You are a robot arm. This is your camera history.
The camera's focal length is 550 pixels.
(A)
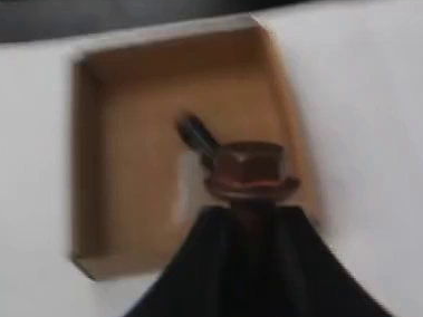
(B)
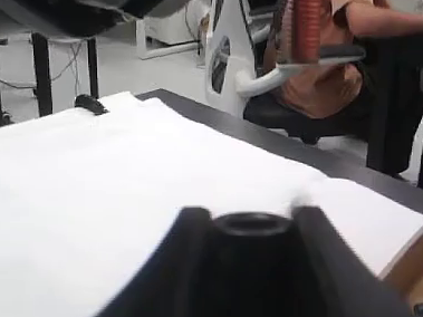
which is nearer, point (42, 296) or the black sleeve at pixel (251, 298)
the black sleeve at pixel (251, 298)
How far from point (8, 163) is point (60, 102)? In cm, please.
219.0 cm
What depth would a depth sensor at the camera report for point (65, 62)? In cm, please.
330.2 cm
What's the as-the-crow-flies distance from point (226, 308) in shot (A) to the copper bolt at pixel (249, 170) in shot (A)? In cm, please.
2.7 cm
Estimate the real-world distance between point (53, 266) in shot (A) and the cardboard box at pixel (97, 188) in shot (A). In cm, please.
5.7 cm
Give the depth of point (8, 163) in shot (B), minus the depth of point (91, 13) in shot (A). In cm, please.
19.7 cm
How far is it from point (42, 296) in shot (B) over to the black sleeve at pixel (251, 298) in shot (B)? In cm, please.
40.3 cm
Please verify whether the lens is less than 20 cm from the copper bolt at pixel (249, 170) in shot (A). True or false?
true
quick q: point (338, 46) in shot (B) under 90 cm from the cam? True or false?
false
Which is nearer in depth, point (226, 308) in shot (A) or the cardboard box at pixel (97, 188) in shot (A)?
point (226, 308) in shot (A)
